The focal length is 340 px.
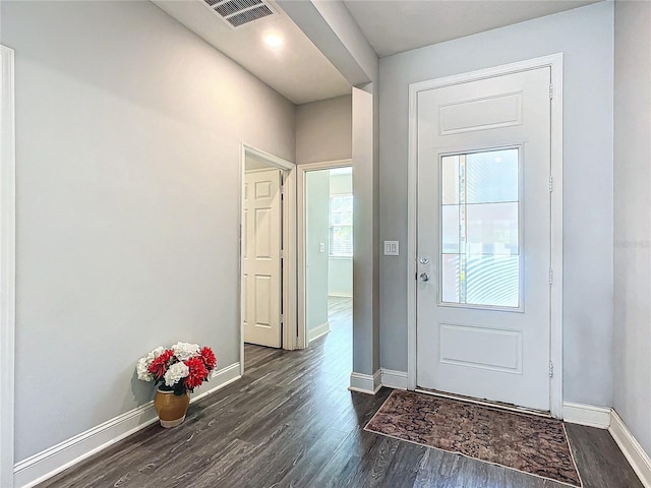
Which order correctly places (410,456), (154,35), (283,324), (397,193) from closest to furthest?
(410,456) < (154,35) < (397,193) < (283,324)

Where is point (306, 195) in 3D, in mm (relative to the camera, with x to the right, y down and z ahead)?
(-221, -567, 4035)

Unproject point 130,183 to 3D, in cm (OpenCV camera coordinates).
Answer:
(-125, -39, 221)

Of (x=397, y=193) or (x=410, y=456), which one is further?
(x=397, y=193)

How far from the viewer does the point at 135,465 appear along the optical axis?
1.90m

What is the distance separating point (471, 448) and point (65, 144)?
289 cm

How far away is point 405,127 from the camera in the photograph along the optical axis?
2.90 meters

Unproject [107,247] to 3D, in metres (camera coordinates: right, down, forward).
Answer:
(-1.32, 0.02, 2.08)

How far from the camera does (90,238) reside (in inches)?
78.2

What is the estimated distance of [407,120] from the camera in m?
2.90

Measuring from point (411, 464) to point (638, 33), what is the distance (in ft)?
8.98

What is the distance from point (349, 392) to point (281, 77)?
298 cm

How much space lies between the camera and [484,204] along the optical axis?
8.65ft

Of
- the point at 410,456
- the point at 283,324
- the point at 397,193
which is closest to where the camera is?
the point at 410,456

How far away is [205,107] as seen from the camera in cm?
277

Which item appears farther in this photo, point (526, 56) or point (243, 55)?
point (243, 55)

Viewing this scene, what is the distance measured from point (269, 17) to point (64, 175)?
67.1 inches

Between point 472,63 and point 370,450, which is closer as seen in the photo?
point 370,450

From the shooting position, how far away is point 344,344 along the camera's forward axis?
13.8ft

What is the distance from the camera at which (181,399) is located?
227cm

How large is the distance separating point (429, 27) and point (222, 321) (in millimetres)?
2875

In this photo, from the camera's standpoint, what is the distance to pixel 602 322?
2270 mm

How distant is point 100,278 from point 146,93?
1256 mm
